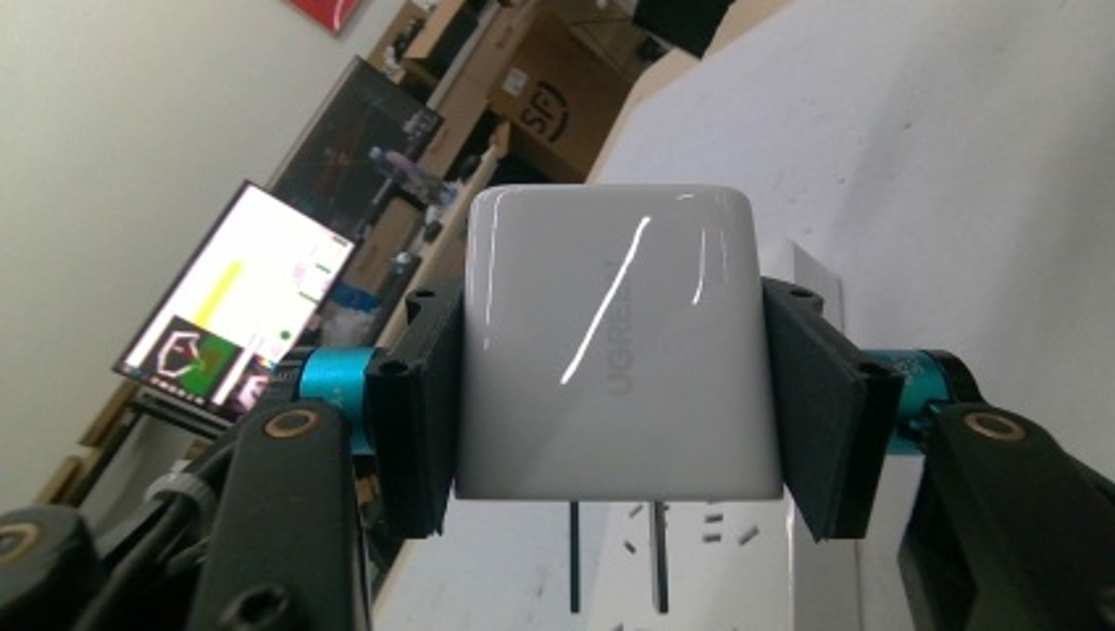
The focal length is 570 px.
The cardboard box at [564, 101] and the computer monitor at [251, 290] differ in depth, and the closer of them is the computer monitor.
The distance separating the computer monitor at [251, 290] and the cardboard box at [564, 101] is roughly 160.3 cm.
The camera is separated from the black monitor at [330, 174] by 178.2 cm.
